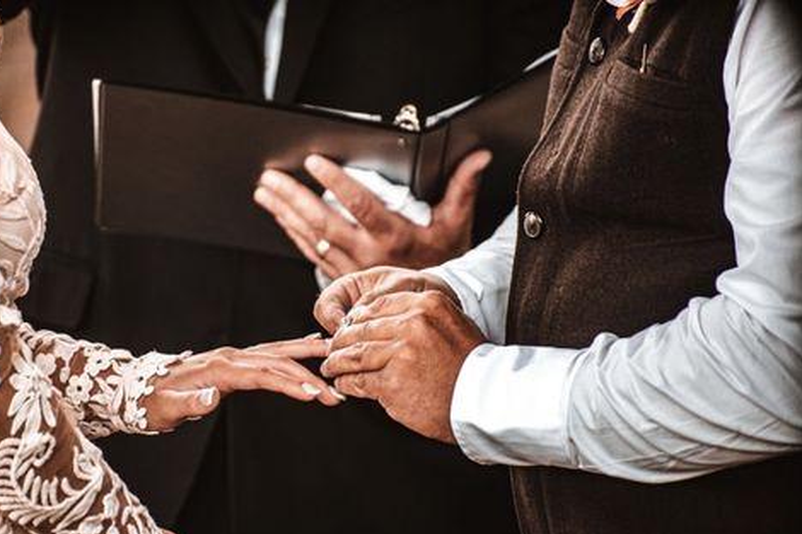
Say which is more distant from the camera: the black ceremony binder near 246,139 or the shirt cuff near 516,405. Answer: the black ceremony binder
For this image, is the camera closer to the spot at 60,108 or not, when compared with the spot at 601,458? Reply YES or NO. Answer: NO
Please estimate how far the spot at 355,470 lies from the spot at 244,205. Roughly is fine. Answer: approximately 1 ft
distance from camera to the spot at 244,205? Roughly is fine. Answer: approximately 6 ft
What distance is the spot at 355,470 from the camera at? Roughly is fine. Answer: approximately 6 ft
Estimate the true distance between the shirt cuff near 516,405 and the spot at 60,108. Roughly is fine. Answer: approximately 2 ft
